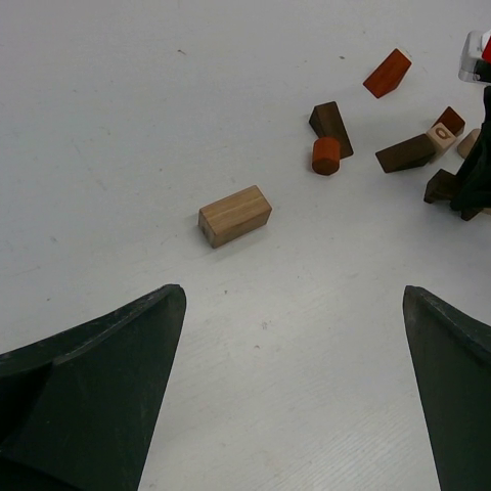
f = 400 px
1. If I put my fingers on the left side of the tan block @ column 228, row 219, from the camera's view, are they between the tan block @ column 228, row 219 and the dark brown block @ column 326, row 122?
no
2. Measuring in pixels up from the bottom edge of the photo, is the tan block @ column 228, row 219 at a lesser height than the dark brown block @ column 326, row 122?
yes
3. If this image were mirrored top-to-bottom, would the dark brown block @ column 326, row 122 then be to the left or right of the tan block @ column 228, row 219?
right
